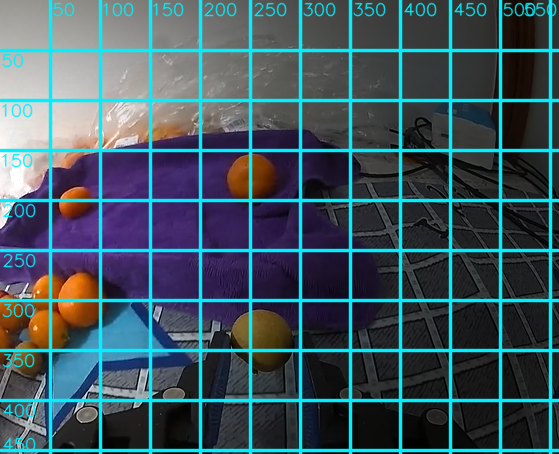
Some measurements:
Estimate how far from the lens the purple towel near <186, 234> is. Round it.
0.23 m.
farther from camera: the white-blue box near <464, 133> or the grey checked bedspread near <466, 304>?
The white-blue box.
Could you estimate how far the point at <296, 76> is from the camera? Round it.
0.36 m.
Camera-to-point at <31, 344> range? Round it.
0.13 m.
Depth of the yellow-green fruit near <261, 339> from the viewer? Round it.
0.10 m.
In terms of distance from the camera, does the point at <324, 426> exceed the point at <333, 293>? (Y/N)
N.
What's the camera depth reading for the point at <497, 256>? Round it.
0.18 m.
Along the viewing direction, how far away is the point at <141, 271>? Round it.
0.16 m.
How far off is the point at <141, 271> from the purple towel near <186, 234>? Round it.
0.07 m.
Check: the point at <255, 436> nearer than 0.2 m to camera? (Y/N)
Y.
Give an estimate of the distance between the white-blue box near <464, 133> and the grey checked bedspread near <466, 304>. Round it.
0.25 m.
